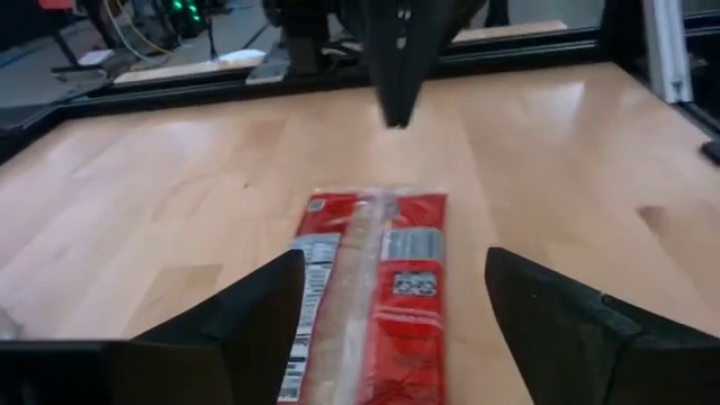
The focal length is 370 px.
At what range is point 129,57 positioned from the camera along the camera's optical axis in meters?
3.582

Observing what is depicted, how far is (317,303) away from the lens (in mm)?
217

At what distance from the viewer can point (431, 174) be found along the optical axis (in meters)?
0.300

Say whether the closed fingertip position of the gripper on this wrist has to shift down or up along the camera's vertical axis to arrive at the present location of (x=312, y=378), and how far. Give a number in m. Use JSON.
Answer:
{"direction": "down", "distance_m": 0.068}

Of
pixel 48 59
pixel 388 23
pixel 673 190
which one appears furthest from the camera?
pixel 48 59

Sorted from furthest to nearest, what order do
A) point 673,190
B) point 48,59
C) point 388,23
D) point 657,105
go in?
point 48,59 → point 657,105 → point 673,190 → point 388,23

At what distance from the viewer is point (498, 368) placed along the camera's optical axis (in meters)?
0.176

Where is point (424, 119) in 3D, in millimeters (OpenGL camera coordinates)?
(63, 88, -373)

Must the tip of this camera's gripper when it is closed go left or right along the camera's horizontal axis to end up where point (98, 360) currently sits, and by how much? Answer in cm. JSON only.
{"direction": "left", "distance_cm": 3.5}

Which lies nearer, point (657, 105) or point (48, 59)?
point (657, 105)

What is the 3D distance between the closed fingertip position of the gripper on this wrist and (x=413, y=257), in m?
0.120

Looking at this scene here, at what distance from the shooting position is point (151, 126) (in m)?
0.454

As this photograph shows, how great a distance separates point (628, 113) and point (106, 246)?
466 millimetres

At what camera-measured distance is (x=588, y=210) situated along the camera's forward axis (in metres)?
0.247

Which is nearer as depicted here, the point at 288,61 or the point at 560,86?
the point at 560,86

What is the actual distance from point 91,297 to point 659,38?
1.754ft

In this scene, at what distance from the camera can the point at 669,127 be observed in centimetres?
30.7

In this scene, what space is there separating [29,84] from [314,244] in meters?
4.613

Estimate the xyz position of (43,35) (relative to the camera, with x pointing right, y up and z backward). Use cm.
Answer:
(-354.4, 189.4, -400.6)

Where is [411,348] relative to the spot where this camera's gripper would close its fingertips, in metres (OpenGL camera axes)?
(0.014, -0.053, -0.074)

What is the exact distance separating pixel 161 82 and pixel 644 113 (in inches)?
23.08

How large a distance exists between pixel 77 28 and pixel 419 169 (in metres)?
4.841

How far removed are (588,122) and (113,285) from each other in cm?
41.1

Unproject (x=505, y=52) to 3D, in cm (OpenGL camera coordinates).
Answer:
(17.2, 18.6, -43.8)

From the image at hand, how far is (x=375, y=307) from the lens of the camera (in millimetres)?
208

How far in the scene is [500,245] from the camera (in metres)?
0.234
